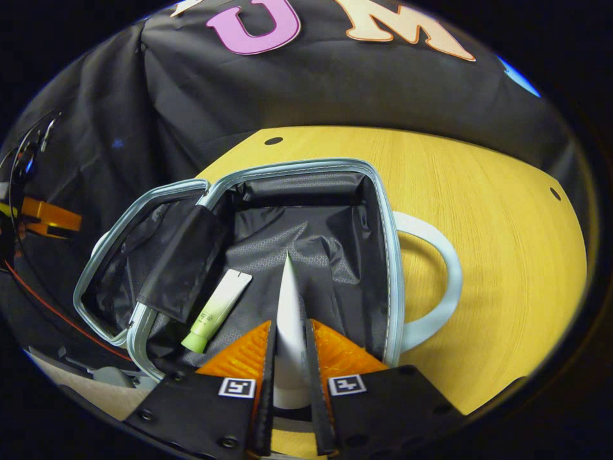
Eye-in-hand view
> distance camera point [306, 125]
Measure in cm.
58.8
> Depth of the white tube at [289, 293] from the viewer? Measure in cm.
14.8
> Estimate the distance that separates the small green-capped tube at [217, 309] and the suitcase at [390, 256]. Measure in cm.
18.4
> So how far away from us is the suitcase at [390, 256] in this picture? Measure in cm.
15.7
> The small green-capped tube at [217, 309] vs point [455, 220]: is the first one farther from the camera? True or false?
False
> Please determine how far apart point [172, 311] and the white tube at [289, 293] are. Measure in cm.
13.0
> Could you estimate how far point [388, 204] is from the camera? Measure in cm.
19.8
